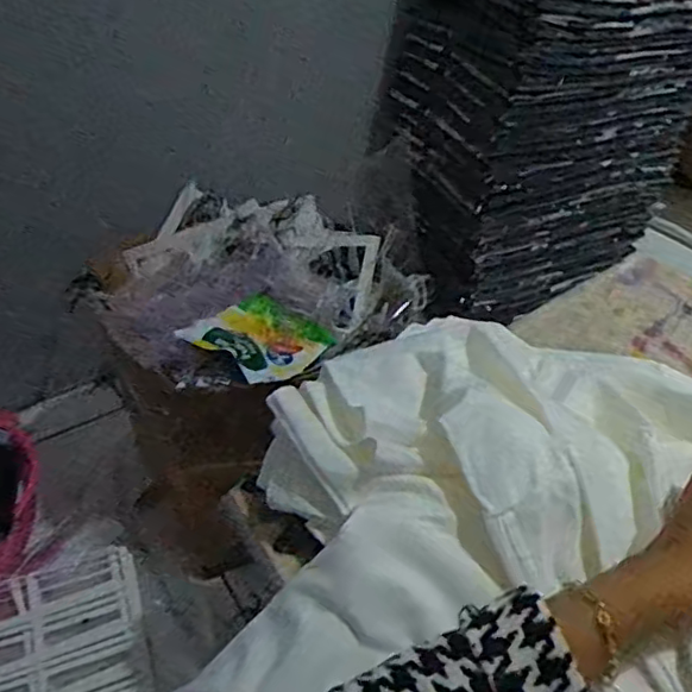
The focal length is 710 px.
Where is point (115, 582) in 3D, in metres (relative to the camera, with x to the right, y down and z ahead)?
(-0.237, 0.243, 0.730)

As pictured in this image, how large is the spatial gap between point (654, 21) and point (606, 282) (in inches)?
20.02

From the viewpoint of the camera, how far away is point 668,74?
0.98 meters

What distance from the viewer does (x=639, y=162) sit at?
3.412 ft

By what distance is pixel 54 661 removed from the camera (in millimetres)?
671

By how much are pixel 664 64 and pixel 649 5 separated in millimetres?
92

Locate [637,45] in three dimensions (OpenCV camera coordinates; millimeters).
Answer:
(384, -395, 931)

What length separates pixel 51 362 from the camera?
94.7 cm

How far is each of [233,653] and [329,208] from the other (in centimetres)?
81.0

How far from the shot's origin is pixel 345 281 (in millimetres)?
766

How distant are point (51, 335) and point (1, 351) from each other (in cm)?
6.1

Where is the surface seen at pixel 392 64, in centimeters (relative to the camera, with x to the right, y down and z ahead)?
(7.0, -41.8, 105.2)

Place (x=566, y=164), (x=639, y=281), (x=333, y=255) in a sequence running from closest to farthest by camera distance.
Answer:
1. (x=639, y=281)
2. (x=333, y=255)
3. (x=566, y=164)

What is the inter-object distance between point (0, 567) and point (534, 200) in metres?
0.80

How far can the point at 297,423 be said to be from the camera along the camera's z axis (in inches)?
18.45

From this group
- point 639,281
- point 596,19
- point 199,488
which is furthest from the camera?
point 596,19

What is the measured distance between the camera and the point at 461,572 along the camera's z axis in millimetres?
415

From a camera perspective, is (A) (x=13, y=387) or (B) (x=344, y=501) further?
(A) (x=13, y=387)

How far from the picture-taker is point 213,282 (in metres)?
0.77

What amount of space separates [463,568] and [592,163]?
75.7cm

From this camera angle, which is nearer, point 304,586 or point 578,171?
point 304,586

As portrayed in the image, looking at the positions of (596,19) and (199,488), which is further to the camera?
(596,19)

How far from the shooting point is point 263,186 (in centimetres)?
100.9
